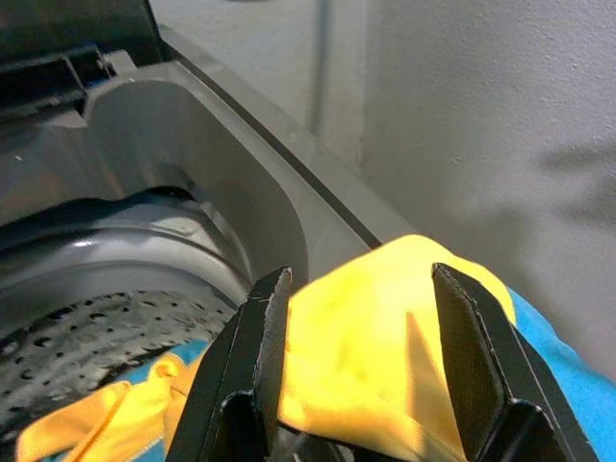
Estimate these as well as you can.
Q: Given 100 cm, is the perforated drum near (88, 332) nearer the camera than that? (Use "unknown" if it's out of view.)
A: Yes.
